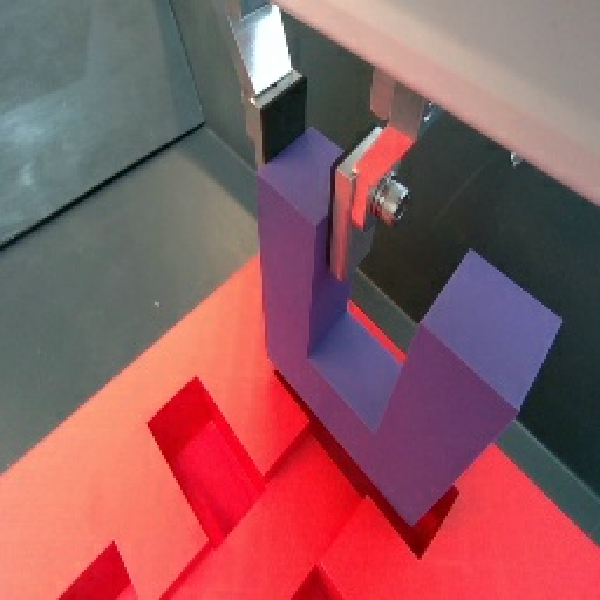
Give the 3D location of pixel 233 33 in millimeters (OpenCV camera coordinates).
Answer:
(-20, -66, 119)

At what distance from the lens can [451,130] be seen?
0.786ft

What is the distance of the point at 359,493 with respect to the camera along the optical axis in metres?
0.20

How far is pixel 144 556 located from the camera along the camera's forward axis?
17.2cm

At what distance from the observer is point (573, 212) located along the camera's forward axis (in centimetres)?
20.3

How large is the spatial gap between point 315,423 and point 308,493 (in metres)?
0.03

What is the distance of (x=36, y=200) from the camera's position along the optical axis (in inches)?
14.06

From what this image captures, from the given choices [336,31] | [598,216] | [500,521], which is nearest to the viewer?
[336,31]

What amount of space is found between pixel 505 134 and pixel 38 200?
1.362ft

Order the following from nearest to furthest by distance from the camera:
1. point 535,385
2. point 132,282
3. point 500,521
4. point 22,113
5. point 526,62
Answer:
1. point 526,62
2. point 500,521
3. point 535,385
4. point 132,282
5. point 22,113

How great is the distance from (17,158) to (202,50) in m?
0.20

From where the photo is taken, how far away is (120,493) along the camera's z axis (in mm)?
186

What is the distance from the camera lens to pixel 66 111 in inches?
14.65

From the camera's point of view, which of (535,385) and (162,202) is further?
(162,202)

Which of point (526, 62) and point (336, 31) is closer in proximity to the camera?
point (526, 62)

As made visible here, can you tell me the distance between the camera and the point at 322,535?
7.23 inches

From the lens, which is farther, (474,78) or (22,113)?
(22,113)

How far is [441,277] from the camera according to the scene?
0.27 m

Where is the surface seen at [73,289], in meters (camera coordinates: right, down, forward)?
(-0.194, -0.007, 0.321)

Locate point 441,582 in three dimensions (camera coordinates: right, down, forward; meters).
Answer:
(0.067, 0.096, 0.164)

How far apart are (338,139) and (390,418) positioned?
21.0 cm

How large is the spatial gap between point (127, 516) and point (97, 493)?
0.02 meters

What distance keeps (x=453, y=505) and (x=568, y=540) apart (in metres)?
0.05
